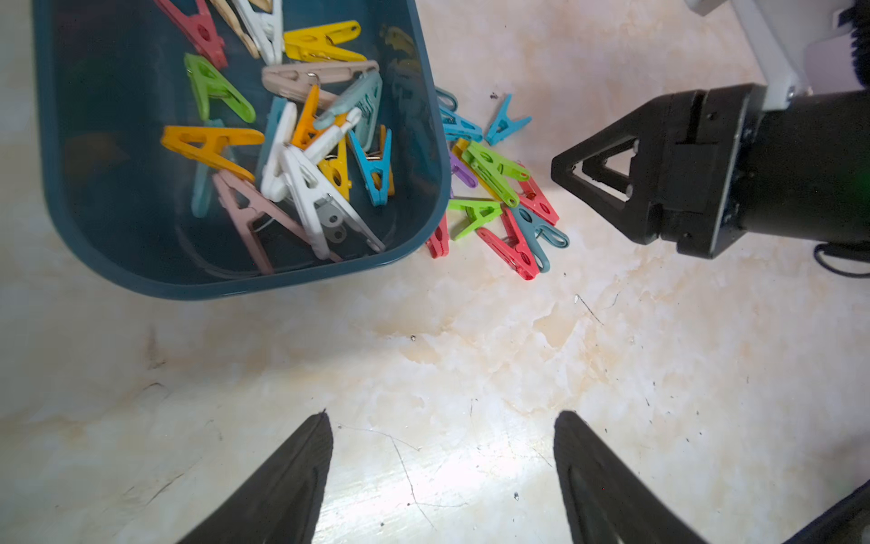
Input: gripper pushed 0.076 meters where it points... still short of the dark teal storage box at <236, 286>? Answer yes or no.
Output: No
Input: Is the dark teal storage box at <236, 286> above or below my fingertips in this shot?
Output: Above
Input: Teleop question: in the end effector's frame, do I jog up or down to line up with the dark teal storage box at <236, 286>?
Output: Up
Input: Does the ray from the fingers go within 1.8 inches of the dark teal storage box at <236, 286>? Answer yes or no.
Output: No
